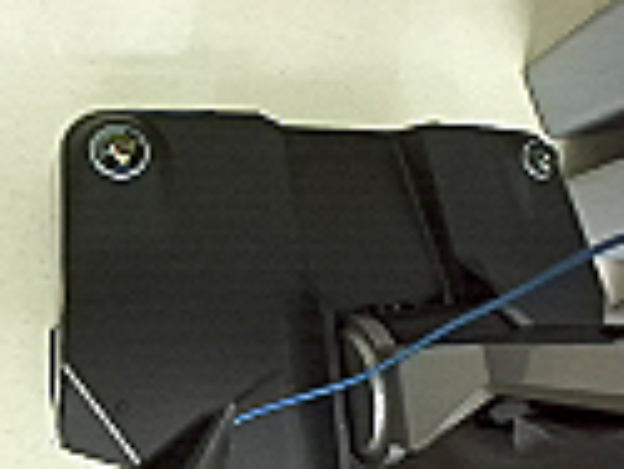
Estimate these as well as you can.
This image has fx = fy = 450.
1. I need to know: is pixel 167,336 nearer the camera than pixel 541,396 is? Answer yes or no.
No
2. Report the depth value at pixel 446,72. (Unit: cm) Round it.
The distance from the camera to pixel 446,72 is 102 centimeters.
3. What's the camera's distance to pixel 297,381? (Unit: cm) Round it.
By my estimate, pixel 297,381 is 42 centimeters from the camera.
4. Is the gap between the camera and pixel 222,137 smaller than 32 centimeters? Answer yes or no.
No
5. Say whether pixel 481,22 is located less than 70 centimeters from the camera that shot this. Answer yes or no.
No
